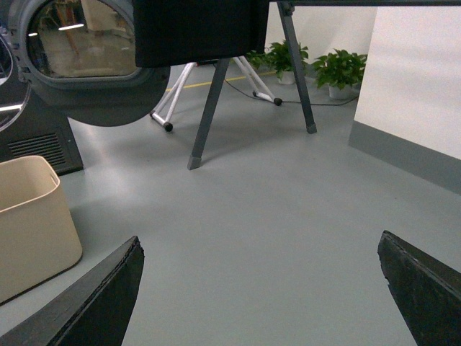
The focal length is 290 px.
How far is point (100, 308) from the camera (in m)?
0.07
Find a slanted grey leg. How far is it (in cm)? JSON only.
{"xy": [223, 64], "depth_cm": 100.6}
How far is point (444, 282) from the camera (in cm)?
7.3
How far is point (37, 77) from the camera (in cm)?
95.2
